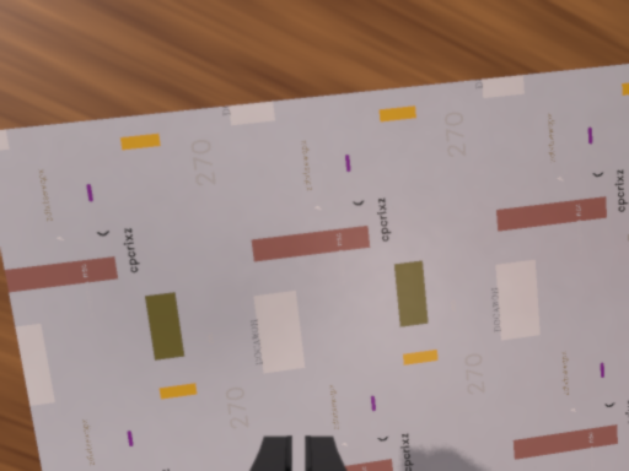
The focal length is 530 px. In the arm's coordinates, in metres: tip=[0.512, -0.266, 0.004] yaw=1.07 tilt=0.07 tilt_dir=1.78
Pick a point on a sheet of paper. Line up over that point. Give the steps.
Sheet of paper: pixel (331, 279)
Spot straight below the gripper: (290, 370)
Gap right in the image ≈ 0.016 m
Gap up in the image ≈ 0.037 m
Image right, in the arm's axes = (cos(yaw), sin(yaw)) = (cos(1.07), sin(1.07)) = (0.480, 0.877)
Image up, in the arm's axes = (-sin(yaw), cos(yaw)) = (-0.877, 0.480)
Move = gap right · image right + gap up · image up = 0.016 · (0.480, 0.877) + 0.037 · (-0.877, 0.480) = (-0.025, 0.032) m
Goal = tip + move = (0.512, -0.266) + (-0.025, 0.032) = (0.487, -0.234) m
Length of the move = √((-0.025)² + 0.032²) = 0.041 m
Lined up to begin with (within 0.02 m)? 0.041 ≥ 0.02, so no
